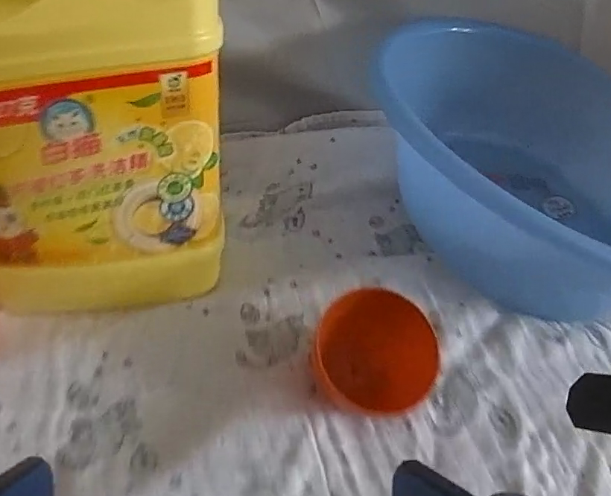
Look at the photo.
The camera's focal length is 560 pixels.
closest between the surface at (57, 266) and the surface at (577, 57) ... the surface at (57, 266)
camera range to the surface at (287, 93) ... 43 cm
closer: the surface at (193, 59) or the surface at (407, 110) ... the surface at (193, 59)
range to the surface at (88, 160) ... 25 cm
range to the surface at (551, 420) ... 28 cm
